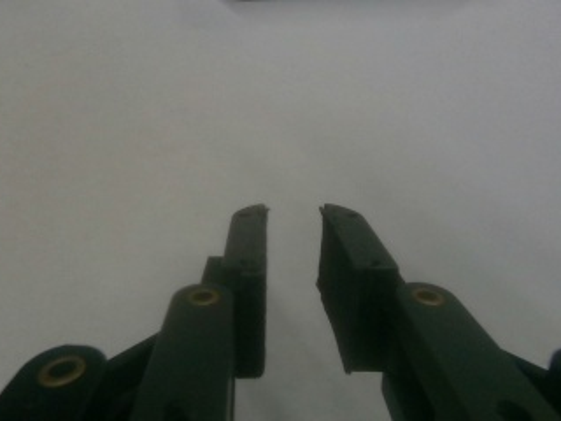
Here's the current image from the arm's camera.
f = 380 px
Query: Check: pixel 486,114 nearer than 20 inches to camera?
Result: Yes
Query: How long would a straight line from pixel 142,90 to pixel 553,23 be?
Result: 9.4 inches
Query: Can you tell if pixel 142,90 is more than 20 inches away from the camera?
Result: No
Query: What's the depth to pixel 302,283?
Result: 5.8 inches
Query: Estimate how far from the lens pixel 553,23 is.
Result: 9.1 inches
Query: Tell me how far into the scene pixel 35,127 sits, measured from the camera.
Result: 6.8 inches
